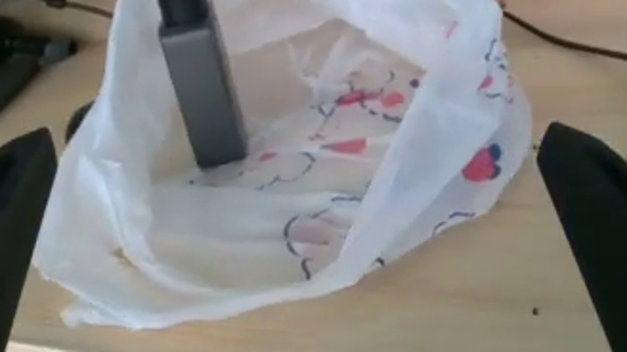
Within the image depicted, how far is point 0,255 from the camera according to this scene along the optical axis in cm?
9.3

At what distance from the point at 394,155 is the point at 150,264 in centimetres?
13.5

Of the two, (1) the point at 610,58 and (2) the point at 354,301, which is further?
(1) the point at 610,58

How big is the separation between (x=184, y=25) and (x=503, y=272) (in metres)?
0.247

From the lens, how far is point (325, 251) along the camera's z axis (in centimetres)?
32.4

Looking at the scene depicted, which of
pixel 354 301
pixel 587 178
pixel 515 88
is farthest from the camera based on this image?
pixel 515 88

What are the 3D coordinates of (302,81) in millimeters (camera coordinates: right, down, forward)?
(-9, -80, 538)

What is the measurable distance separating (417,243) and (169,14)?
22.2 cm

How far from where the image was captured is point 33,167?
0.353ft

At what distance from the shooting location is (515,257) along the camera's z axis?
316 mm

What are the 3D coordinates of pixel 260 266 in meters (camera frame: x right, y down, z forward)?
(-0.027, 0.046, 0.320)

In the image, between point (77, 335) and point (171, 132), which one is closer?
point (77, 335)

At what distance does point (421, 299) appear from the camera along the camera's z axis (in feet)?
0.988

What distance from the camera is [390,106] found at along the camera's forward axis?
478 millimetres

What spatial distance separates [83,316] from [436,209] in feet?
0.596

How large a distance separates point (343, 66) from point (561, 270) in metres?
0.276

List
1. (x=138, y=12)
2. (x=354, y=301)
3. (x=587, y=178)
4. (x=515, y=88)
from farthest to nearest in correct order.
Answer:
(x=138, y=12) > (x=515, y=88) > (x=354, y=301) > (x=587, y=178)

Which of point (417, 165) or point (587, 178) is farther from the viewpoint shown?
point (417, 165)

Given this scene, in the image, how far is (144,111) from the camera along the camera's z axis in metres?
0.447

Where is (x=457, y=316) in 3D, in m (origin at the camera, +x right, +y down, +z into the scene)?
(0.064, 0.063, 0.290)

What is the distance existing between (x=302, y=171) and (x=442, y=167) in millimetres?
116

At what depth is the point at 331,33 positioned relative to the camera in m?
0.521

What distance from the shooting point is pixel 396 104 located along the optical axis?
0.475 meters
